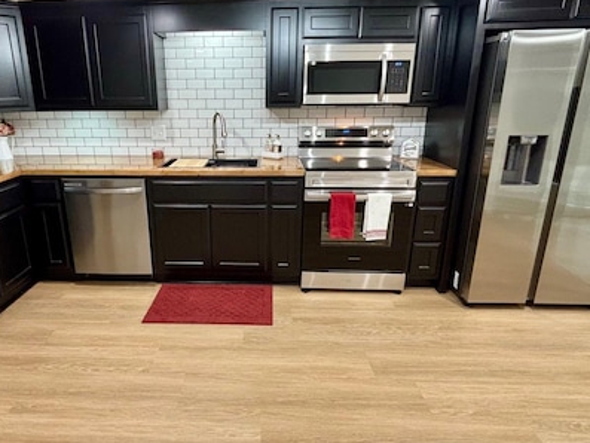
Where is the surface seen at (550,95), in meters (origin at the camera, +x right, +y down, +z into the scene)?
(1.54, -0.78, 2.55)

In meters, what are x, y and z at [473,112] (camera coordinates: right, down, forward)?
(1.19, -0.76, 2.77)

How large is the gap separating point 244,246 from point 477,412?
5.80ft

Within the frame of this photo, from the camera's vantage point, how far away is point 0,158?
280cm

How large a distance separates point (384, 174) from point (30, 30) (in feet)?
9.53

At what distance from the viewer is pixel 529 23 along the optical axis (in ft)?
8.60

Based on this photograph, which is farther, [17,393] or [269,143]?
[269,143]

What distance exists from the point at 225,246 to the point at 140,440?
1.53 metres

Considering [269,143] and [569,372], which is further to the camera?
[269,143]

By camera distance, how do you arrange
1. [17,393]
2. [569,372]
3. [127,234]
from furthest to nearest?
1. [127,234]
2. [569,372]
3. [17,393]

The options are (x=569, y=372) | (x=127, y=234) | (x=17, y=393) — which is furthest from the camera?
(x=127, y=234)

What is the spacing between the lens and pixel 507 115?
2565 millimetres

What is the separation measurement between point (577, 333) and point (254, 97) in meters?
2.84

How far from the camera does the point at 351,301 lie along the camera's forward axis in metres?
3.03

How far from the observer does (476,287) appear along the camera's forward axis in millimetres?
2962

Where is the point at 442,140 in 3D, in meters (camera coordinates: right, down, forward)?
(1.11, -0.64, 3.13)

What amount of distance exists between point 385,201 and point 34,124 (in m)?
3.06

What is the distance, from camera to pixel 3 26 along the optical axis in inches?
99.1

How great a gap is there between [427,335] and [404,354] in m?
0.29

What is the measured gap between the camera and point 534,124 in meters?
2.59

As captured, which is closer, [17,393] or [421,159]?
[17,393]

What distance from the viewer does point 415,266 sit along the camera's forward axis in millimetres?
3156

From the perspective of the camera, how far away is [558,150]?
2.66 meters
